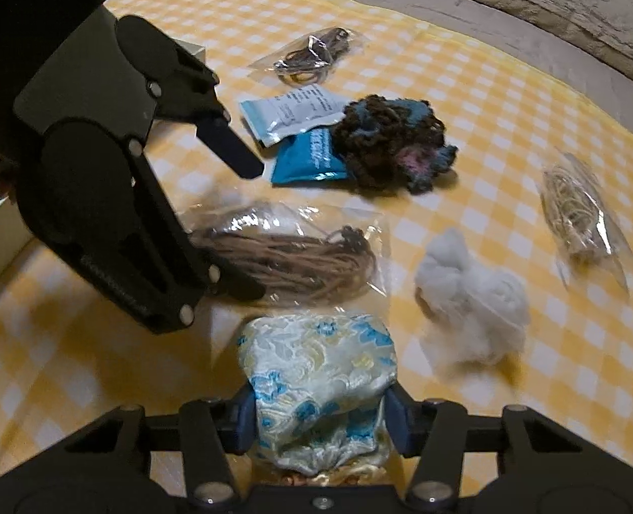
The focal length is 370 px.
Is the blue-and-gold brocade pouch at (318, 386) more remote from the camera than the white fluffy wad at (469, 290)?
No
Which has the lower depth value, the bag at (288, 255) or the yellow checked cloth at (494, 95)?
The bag is the nearer one.
Need depth of the white packet at (288, 112) from the camera. (Unit: cm)
Its depth is about 28.2 centimetres.
Give an estimate of the distance between the blue-and-gold brocade pouch at (318, 386) and the blue packet at (308, 157). (Unit: cm)
I'd say 18.4 centimetres.
Less than 6 centimetres from the camera: is that where the surface at (50, 211) is?
No
How far from the yellow checked cloth at (494, 95) is the white packet at (288, 112) (cm)?
About 24.2 centimetres, straight-line.
Ranking the surface at (63, 336) and the blue packet at (308, 157) by distance from the camera, which comes out farther?
The blue packet at (308, 157), by depth.
